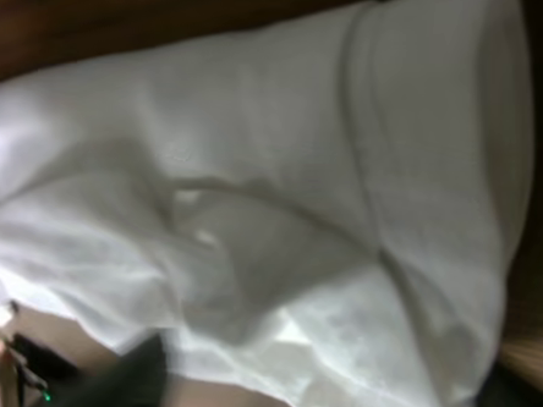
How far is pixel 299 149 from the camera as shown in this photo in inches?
2.82

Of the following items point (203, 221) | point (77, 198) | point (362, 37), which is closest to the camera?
point (362, 37)

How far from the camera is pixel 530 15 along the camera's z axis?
4.9 cm

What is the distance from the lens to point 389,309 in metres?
0.075

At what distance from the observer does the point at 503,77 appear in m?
0.052

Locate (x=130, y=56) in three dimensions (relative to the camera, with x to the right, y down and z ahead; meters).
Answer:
(-0.033, -0.034, 0.095)

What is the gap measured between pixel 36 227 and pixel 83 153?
0.039 m

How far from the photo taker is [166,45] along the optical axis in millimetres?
91

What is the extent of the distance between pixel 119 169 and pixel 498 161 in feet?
0.281

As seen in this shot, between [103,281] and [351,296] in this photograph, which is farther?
[103,281]

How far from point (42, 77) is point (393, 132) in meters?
0.102

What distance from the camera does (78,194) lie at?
113 millimetres

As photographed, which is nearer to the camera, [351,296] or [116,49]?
[351,296]

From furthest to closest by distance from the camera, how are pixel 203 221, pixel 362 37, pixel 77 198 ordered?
pixel 77 198 > pixel 203 221 > pixel 362 37

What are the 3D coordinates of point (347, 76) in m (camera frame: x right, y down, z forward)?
(0.012, -0.020, 0.062)

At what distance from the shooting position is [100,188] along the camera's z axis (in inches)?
4.25

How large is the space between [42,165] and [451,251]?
11.4 centimetres

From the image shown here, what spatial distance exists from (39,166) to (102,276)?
0.037 meters

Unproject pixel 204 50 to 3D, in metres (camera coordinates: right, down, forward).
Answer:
(-0.013, -0.030, 0.080)

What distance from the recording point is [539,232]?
6.5 centimetres

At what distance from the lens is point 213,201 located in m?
0.088

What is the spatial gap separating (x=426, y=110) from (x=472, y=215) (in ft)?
0.063

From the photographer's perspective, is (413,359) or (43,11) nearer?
(413,359)
